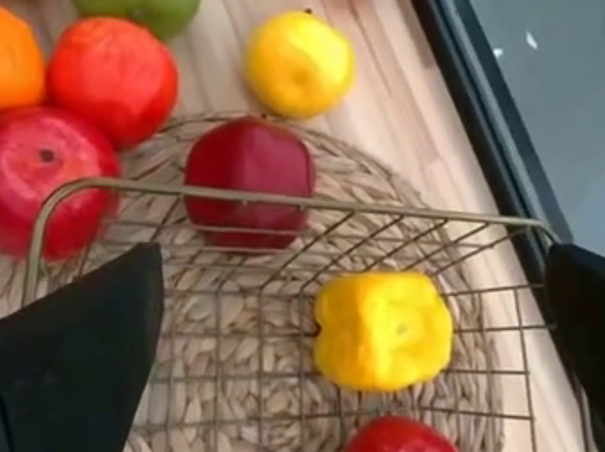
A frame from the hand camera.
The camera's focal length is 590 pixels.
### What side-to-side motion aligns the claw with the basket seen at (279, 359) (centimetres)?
left by 3.1

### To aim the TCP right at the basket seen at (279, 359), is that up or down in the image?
down

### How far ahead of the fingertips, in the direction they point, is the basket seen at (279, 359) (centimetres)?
21.3

